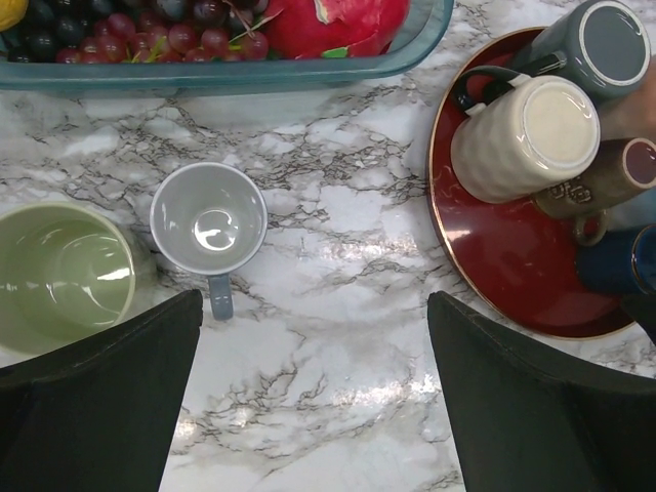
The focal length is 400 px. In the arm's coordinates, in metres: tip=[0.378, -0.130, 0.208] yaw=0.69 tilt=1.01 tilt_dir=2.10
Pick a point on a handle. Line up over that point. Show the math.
Handle: pixel (219, 284)
Where the gripper would land: (268, 300)
Error right in the picture ≈ -0.037 m
Error up in the picture ≈ 0.011 m
Picture right, in the arm's axes = (cos(yaw), sin(yaw)) = (cos(0.69), sin(0.69)) = (0.771, 0.637)
Picture up, in the arm's axes = (-sin(yaw), cos(yaw)) = (-0.637, 0.771)
Move = error right × picture right + error up × picture up = -0.037 × (0.771, 0.637) + 0.011 × (-0.637, 0.771) = (-0.036, -0.015) m
Goal = tip + move = (0.378, -0.130) + (-0.036, -0.015) = (0.342, -0.145) m
Length of the move = √((-0.036)² + (-0.015)²) = 0.039 m
Lined up before the move (within 0.02 m)? 0.039 ≥ 0.02, so no
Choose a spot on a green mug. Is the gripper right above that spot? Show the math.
Green mug: pixel (76, 272)
Where the gripper would land: (268, 300)
Error right in the picture ≈ -0.143 m
Error up in the picture ≈ 0.022 m
Picture right, in the arm's axes = (cos(yaw), sin(yaw)) = (cos(0.69), sin(0.69)) = (0.771, 0.637)
Picture up, in the arm's axes = (-sin(yaw), cos(yaw)) = (-0.637, 0.771)
Move = error right × picture right + error up × picture up = -0.143 × (0.771, 0.637) + 0.022 × (-0.637, 0.771) = (-0.124, -0.074) m
Goal = tip + move = (0.378, -0.130) + (-0.124, -0.074) = (0.254, -0.204) m
Length of the move = √((-0.124)² + (-0.074)²) = 0.144 m
Lined up (within 0.02 m)? 0.144 ≥ 0.02, so no
